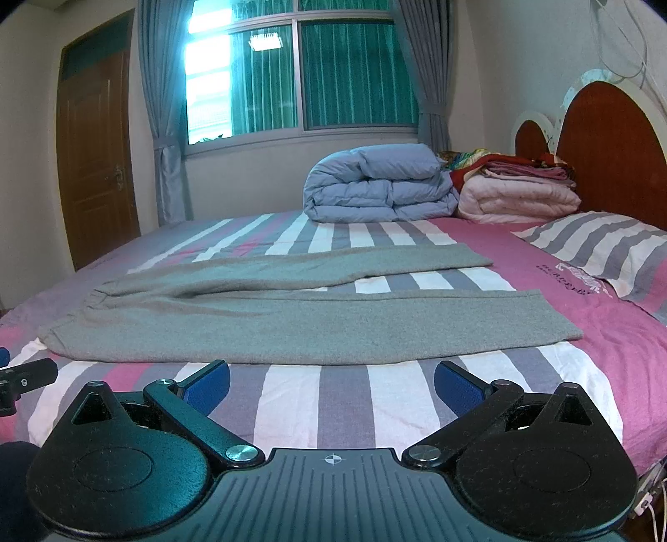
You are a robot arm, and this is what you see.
Would you say pixel (550, 189) lies more than 50 cm from where the camera is?
Answer:
Yes
Measure the straight-line distance from pixel (398, 222) to pixel (242, 187).
Answer:
118 cm
How far back from the lens is pixel (306, 150)?
Answer:
173 cm
Work out whether pixel (443, 204) or pixel (86, 232) is the more distant one.
Answer:
Pixel (86, 232)
